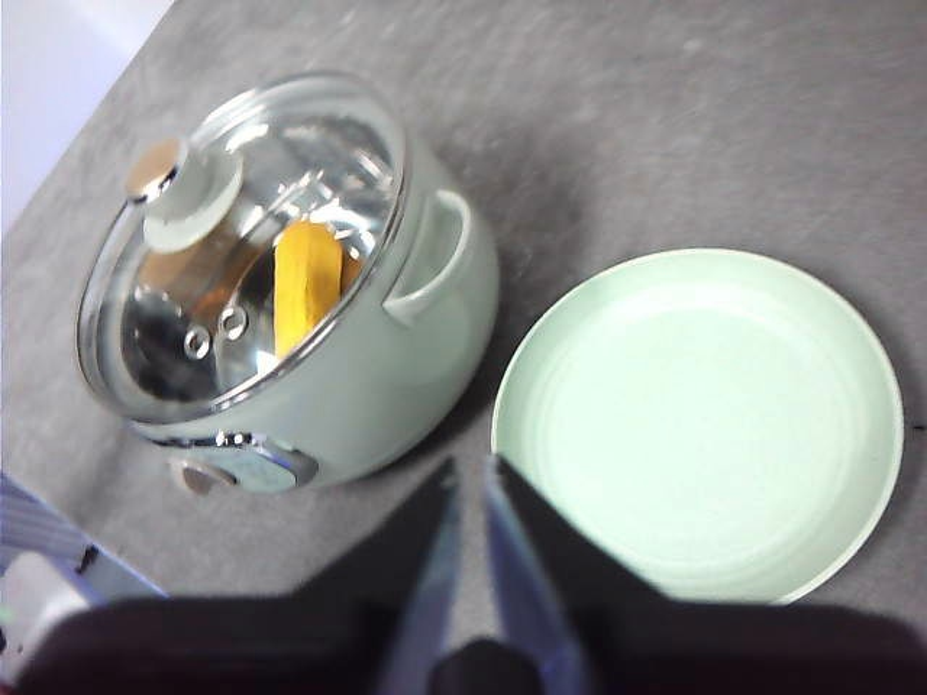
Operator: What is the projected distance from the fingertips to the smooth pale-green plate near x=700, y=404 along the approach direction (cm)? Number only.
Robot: 20
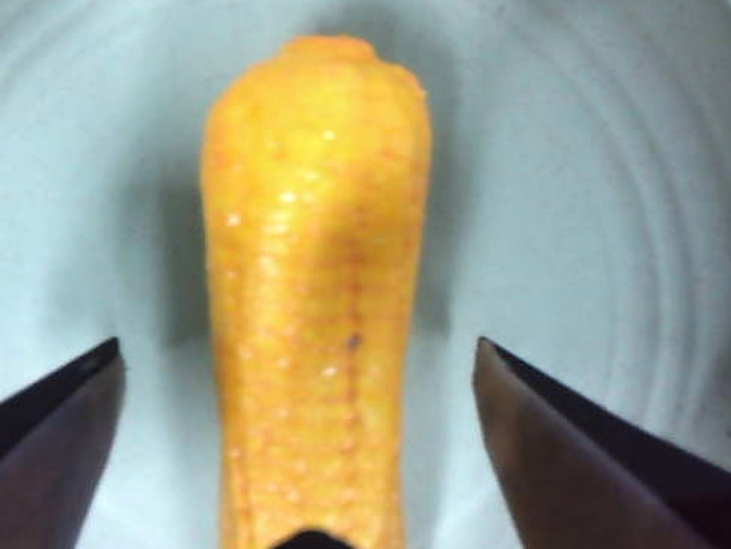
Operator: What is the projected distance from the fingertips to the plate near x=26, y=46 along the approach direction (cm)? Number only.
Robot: 2
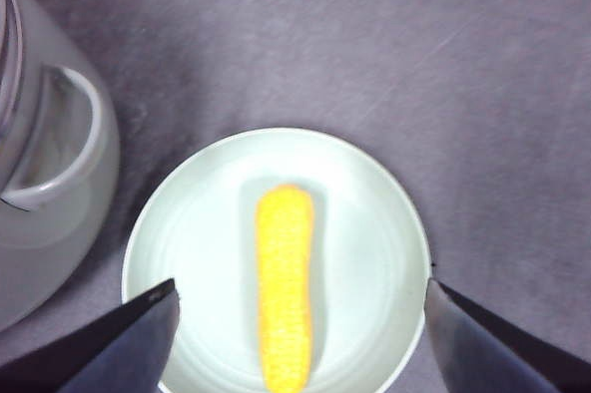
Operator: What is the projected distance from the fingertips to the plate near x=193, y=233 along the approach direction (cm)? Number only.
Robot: 18
